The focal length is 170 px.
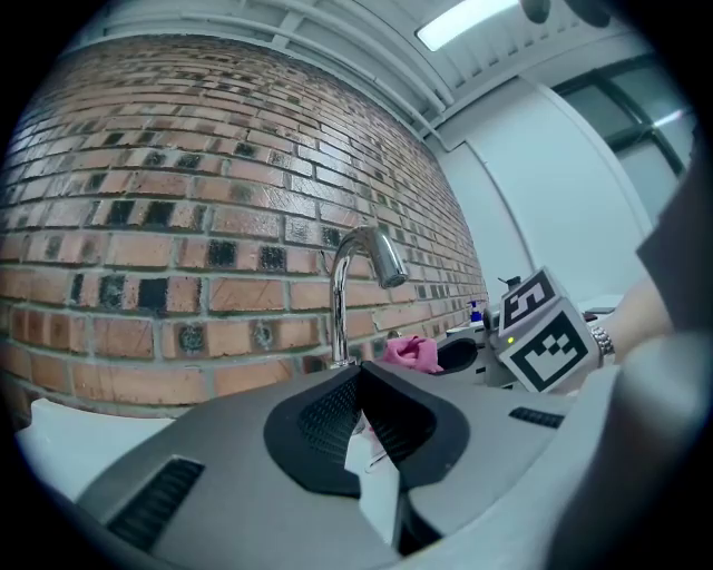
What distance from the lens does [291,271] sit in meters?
0.275

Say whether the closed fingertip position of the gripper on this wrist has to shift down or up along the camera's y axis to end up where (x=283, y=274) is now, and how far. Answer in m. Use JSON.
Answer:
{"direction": "up", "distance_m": 0.069}

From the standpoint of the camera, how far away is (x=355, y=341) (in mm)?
321

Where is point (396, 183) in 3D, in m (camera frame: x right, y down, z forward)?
(0.152, -0.405, 0.607)

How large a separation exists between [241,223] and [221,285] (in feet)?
0.356

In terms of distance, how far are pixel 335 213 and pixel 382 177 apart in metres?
0.324

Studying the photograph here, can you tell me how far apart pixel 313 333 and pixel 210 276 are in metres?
0.184

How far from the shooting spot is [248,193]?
251 mm

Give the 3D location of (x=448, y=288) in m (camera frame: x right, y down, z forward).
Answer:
(0.377, 0.022, 0.651)

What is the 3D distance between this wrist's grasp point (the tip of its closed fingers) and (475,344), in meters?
0.141

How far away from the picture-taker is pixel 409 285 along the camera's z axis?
47.6 cm

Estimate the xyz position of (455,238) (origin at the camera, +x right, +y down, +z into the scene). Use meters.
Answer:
(0.572, -0.265, 0.891)

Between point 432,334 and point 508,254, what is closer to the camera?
point 432,334

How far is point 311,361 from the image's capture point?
0.258m

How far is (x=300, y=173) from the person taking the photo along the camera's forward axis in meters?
0.332

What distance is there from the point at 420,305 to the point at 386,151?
69.7cm

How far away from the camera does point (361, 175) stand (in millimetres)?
474

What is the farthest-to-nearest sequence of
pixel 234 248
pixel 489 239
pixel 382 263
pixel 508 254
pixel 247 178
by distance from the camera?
pixel 489 239, pixel 508 254, pixel 247 178, pixel 234 248, pixel 382 263

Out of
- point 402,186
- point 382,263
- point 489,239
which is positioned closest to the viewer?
point 382,263

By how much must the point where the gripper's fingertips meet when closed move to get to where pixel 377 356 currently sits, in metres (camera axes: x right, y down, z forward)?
(0.033, 0.105, 0.234)

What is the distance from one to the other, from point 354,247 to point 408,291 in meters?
0.325

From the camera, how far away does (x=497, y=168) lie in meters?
0.991

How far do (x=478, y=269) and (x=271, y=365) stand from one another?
4.493 ft

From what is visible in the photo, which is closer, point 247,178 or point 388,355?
point 388,355

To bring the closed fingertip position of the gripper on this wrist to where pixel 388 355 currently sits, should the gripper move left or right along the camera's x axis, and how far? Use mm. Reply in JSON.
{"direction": "right", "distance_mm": 27}

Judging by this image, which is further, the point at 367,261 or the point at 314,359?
the point at 367,261

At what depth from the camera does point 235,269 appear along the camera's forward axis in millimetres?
219
